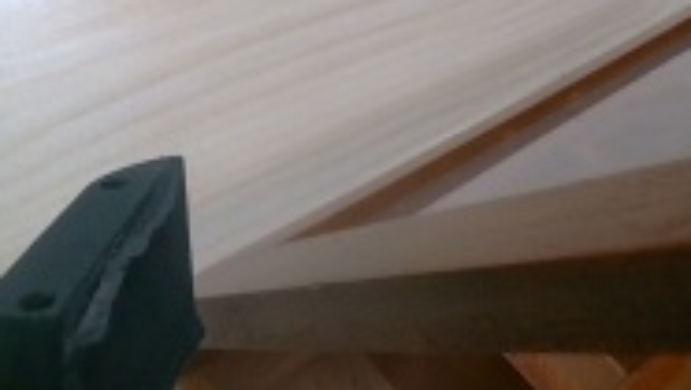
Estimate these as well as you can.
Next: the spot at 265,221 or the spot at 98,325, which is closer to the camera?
The spot at 98,325.
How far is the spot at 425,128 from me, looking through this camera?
290 mm.
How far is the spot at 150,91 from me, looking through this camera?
269 mm.
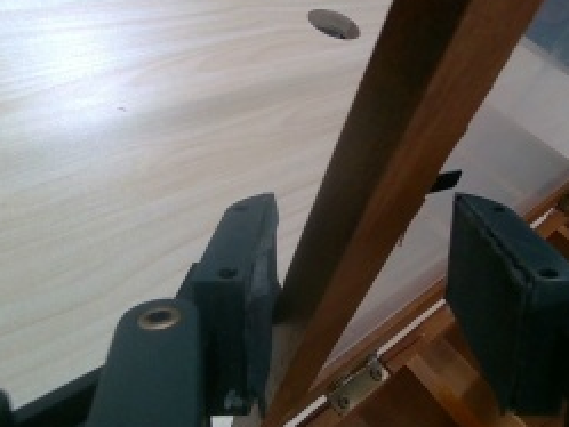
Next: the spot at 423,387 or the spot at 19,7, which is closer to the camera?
The spot at 423,387.
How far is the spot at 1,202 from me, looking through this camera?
234 mm.
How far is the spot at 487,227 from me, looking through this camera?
82 mm.
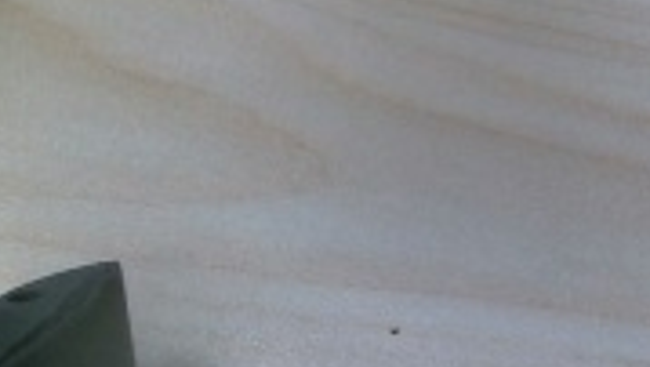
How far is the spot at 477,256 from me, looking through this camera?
105 mm.
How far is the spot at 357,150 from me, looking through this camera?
116 mm.
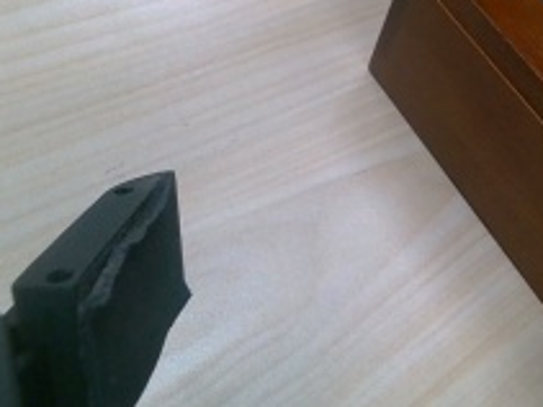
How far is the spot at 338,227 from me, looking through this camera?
185 mm.
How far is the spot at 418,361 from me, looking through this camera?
168 mm.
